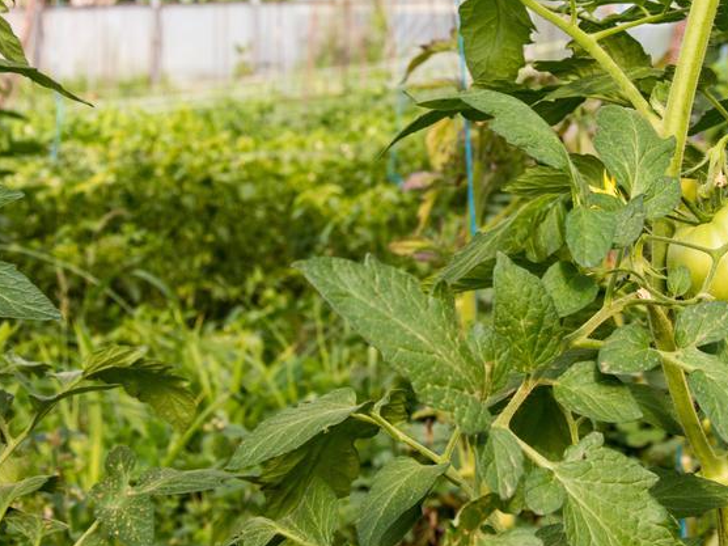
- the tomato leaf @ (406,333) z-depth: 80.8 cm
